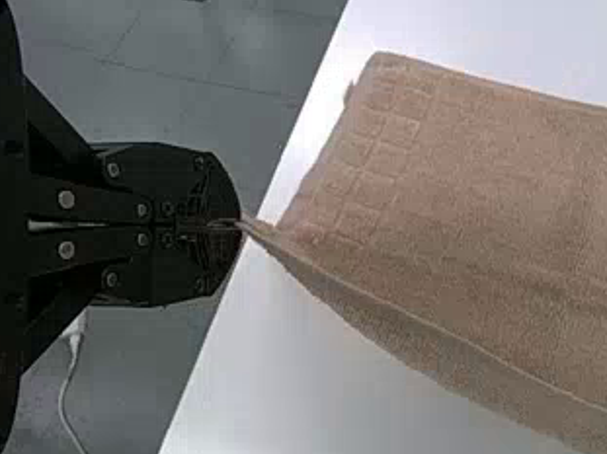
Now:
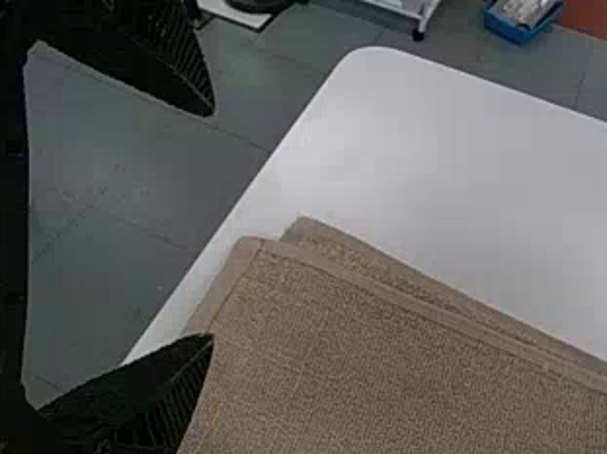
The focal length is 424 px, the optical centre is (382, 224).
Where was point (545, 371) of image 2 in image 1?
[564, 119]
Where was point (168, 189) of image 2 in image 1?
[217, 151]
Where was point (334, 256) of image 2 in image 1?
[404, 77]
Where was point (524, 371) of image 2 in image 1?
[549, 121]
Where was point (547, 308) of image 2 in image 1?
[560, 85]
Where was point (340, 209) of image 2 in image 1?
[400, 51]
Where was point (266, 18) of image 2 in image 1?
out of view
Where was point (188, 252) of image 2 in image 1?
[247, 200]
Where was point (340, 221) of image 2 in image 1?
[402, 58]
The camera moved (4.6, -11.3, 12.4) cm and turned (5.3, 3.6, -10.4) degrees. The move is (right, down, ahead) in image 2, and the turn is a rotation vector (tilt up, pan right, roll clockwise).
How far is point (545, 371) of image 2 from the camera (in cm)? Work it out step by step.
Match in image 1: (564, 119)
Lens distortion: small
With the camera's turn undone = (564, 119) rotated by (-5.3, -3.6, 10.4) degrees = (543, 192)
Disparity in y = 192 − 371 = -179 px
Pixels from centre = 192 − 224 = -32 px
Depth = (focal length × move down − pixels from centre × move ahead) ÷ disparity = (424 × (-11.3) − (-32) × 12.4) ÷ (-179) = (-4791.2 − (-396.8)) ÷ (-179) = -4394.4 ÷ (-179) = 24.5 cm
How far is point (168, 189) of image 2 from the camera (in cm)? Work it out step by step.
Match in image 1: (217, 151)
Lens distortion: small
With the camera's turn undone = (217, 151) rotated by (-5.3, -3.6, 10.4) degrees = (201, 158)
Disparity in x = 201 − 168 = 33 px
Pixels from centre = 201 − 382 = -181 px
Depth = (focal length × move right − pixels from centre × move ahead) ÷ disparity = (424 × 4.6 − (-181) × 12.4) ÷ 33 = (1950.4 − (-2244.4)) ÷ 33 = 4194.8 ÷ 33 = 127.1 cm
